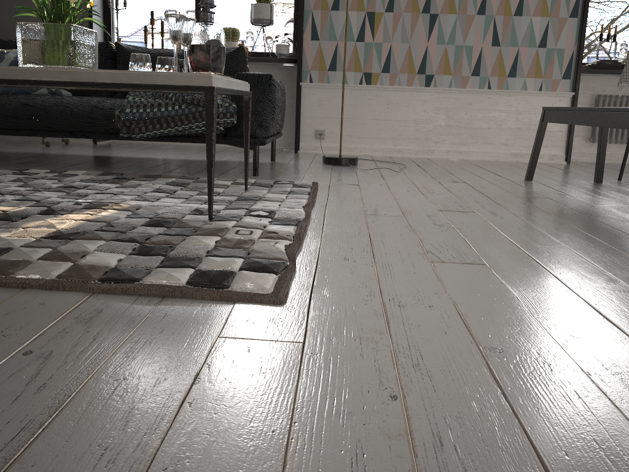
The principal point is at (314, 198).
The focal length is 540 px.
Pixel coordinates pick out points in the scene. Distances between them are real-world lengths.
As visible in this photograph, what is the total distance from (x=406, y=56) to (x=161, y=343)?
13.2 ft

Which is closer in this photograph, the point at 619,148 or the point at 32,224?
the point at 32,224

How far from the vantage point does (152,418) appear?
726mm

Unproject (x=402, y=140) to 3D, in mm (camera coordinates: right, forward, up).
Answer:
(759, 4682, 503)

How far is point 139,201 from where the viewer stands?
2128 millimetres

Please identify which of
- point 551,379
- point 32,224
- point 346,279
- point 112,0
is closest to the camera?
point 551,379

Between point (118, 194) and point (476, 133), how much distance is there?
129 inches

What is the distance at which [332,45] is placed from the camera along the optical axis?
4.58m

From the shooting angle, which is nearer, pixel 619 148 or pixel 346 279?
pixel 346 279

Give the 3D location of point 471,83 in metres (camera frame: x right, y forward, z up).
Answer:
(1.32, 4.57, 0.97)

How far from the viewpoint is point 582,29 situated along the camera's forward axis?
14.6 feet

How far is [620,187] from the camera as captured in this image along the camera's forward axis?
3227mm

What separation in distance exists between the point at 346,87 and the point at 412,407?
4.03m

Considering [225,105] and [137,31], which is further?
[137,31]

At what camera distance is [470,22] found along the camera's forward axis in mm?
4494

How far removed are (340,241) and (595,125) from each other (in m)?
1.61

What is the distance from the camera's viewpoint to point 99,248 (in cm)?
144

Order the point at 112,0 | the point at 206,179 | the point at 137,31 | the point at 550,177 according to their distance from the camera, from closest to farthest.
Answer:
the point at 206,179, the point at 550,177, the point at 112,0, the point at 137,31

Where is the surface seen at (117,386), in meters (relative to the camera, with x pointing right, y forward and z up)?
(-0.29, 0.80, -0.28)

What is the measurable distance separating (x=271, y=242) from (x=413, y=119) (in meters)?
3.34

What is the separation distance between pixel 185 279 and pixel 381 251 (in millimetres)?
626

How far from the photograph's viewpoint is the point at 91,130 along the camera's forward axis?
3.08m

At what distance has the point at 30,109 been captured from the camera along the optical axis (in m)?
3.09
